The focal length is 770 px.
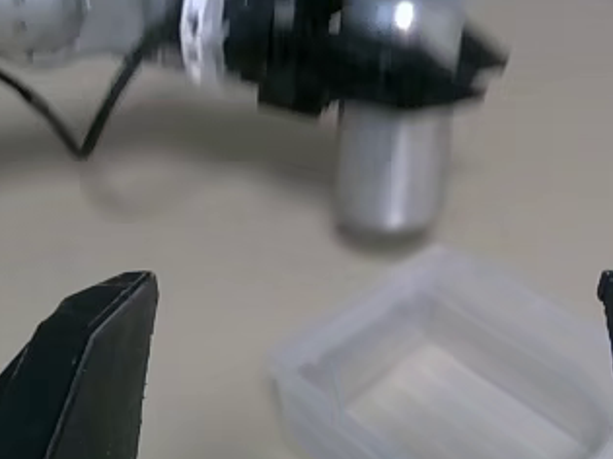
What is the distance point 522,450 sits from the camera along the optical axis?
0.962 feet

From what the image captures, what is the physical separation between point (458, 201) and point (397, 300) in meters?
0.15

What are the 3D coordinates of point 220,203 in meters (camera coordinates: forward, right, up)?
(0.465, -0.052, 0.016)

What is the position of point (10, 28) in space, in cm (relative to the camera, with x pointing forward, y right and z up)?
(35.6, -13.7, 9.3)

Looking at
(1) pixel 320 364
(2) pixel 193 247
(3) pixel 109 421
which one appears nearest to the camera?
(3) pixel 109 421

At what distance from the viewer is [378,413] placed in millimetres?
303

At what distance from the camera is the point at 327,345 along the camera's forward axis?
0.31m

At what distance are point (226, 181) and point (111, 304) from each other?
0.38m

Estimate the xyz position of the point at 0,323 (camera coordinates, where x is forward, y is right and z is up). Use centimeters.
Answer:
(36.9, -14.8, -4.6)

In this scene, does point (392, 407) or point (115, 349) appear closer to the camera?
point (115, 349)

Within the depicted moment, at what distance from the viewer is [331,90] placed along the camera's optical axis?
0.36 metres

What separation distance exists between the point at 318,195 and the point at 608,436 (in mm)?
232

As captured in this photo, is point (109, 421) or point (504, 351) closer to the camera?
point (109, 421)

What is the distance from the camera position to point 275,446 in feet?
1.00

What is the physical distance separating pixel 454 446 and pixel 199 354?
0.12 meters

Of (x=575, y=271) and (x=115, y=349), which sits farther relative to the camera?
(x=575, y=271)

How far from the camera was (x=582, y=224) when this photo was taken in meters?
0.44

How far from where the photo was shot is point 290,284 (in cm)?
39.6

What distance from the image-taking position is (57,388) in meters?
0.09

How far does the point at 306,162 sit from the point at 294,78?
0.15 metres

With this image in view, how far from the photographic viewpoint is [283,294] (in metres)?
0.39

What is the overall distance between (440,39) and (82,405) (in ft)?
0.92

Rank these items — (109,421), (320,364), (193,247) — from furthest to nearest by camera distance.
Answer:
(193,247) → (320,364) → (109,421)
